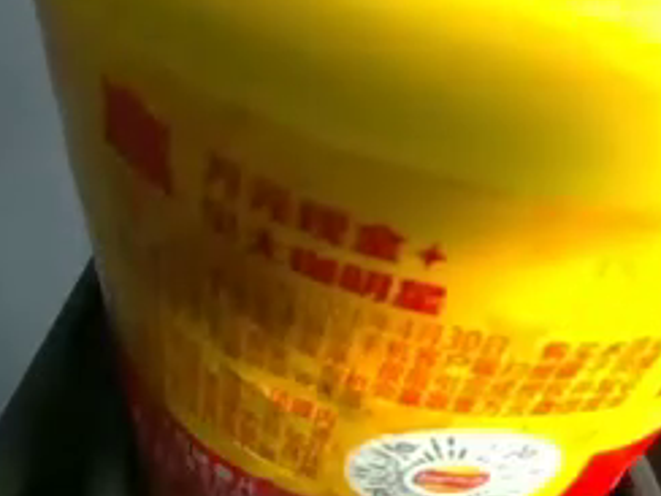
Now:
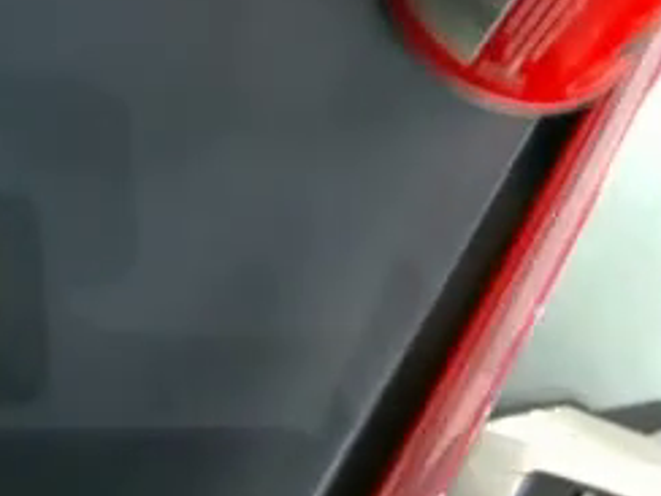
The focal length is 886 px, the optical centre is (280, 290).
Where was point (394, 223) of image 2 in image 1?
out of view
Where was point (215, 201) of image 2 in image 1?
out of view
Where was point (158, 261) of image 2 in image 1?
out of view
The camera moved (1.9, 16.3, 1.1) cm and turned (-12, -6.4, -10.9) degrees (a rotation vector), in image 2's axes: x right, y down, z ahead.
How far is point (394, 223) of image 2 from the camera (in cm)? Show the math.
Same point in image 1: out of view, so can't triangulate
Estimated depth: about 20.0 cm
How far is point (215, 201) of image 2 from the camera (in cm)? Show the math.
Same point in image 1: out of view, so can't triangulate
Estimated depth: about 19.7 cm
